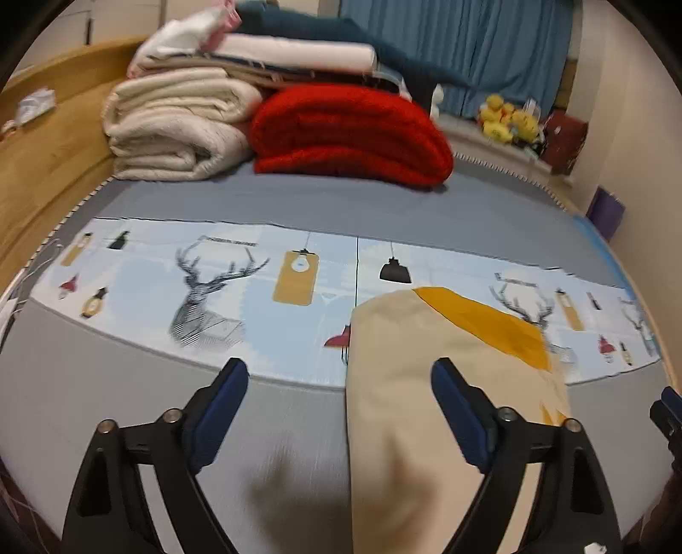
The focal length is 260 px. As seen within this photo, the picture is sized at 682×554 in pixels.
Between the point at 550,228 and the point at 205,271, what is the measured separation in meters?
1.049

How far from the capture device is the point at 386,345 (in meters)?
0.262

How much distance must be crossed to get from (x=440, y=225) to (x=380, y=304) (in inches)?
14.79

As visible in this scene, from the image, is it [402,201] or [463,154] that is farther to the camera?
[463,154]

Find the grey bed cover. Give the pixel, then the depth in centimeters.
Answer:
(128,405), 23.3 centimeters

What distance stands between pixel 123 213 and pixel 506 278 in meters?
0.961

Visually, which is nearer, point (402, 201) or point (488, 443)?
point (488, 443)

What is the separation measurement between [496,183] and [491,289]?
71.7 centimetres

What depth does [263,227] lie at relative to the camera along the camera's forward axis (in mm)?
500

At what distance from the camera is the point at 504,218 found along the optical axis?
67.1 cm

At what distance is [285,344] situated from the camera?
335 millimetres

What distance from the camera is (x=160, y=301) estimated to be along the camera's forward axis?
352 mm

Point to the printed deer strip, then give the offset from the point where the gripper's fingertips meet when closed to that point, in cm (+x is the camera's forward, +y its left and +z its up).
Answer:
(213, 294), offset (24.5, 19.6, 2.7)

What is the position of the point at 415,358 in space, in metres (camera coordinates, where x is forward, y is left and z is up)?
(0.247, -0.075, -0.068)

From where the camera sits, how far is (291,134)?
579 millimetres

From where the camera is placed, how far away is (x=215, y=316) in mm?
350

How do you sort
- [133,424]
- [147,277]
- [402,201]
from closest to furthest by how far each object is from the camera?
[133,424]
[147,277]
[402,201]

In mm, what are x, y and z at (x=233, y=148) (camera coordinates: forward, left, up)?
(594, 286, 379)

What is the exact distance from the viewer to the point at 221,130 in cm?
55.4
